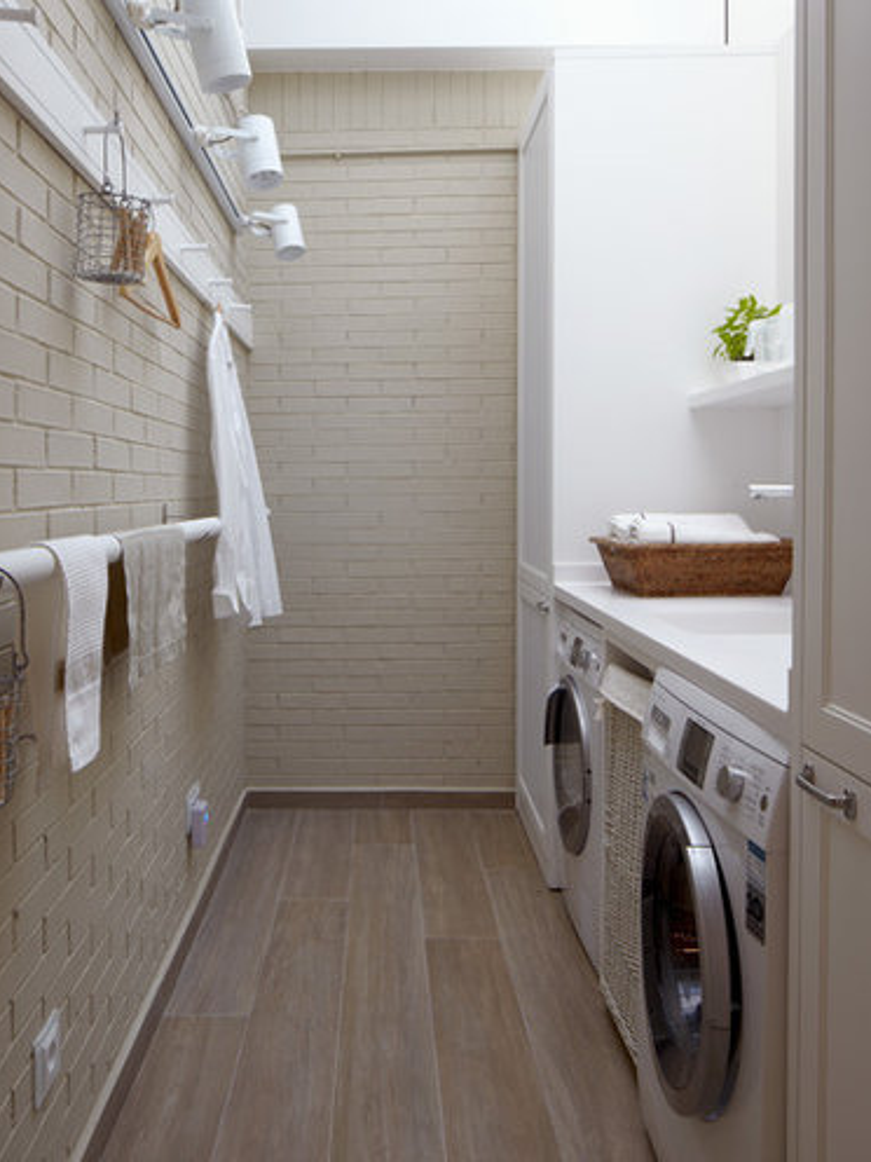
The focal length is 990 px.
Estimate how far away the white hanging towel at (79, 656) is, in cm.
124.5
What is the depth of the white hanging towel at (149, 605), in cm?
173.4
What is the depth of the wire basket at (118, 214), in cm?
160.6
